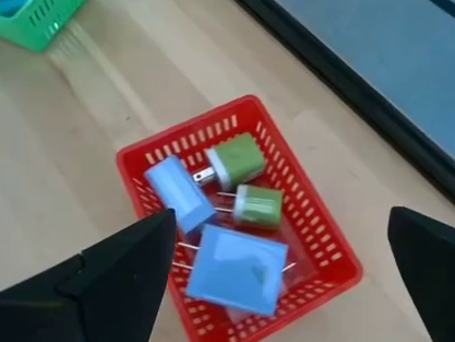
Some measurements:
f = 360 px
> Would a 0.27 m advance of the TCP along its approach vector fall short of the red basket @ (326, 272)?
nope
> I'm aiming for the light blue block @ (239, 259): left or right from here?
Left, I think.
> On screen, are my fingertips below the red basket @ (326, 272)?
Nope.
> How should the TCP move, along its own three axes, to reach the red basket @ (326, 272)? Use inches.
It's 1.7 in to the right, 4.3 in down and 4.7 in forward.
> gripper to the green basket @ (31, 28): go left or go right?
It's left for the green basket @ (31, 28).
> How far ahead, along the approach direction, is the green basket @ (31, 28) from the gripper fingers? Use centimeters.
About 24.8 cm.
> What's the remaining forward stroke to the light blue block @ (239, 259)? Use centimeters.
9.2 cm.
